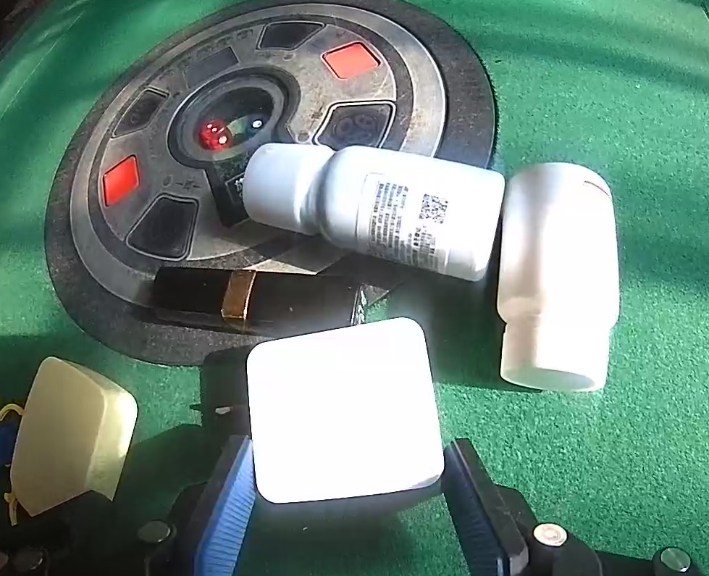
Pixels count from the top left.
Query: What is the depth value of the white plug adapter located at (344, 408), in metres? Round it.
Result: Estimated at 0.11 metres.
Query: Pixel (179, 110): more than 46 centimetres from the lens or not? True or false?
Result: False
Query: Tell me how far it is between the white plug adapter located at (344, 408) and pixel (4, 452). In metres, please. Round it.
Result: Somewhere around 0.14 metres.
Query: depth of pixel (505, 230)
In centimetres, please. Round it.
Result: That's 12 centimetres.
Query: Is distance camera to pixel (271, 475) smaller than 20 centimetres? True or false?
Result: True
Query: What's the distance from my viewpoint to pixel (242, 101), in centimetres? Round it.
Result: Maybe 20 centimetres.
